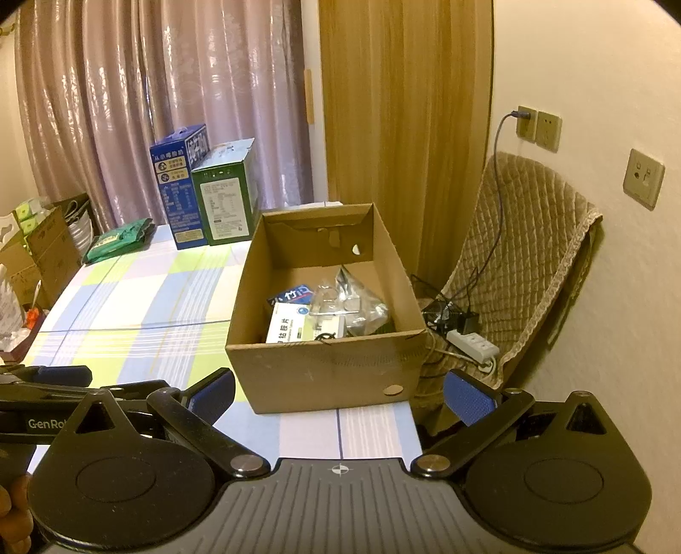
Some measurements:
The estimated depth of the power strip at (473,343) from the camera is 827 mm.
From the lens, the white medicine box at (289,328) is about 430 mm away.
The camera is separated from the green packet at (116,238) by 731 mm.
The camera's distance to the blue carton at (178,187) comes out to 647 mm.
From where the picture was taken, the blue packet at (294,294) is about 532 mm away.
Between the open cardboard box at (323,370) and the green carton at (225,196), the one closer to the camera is the open cardboard box.
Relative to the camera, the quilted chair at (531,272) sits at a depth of 649 mm.
